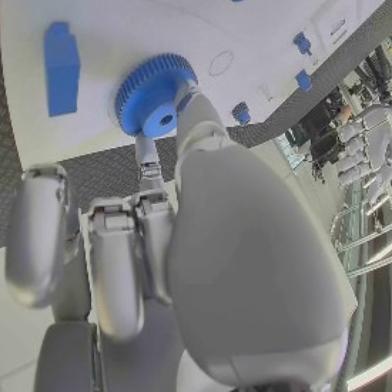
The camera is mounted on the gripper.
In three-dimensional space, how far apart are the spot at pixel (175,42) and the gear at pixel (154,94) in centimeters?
about 2.8 cm

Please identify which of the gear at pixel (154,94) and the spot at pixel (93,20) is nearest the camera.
the spot at pixel (93,20)

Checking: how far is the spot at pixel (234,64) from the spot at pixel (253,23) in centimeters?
about 3.8 cm

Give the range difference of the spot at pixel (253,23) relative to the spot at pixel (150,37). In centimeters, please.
about 2.7 cm

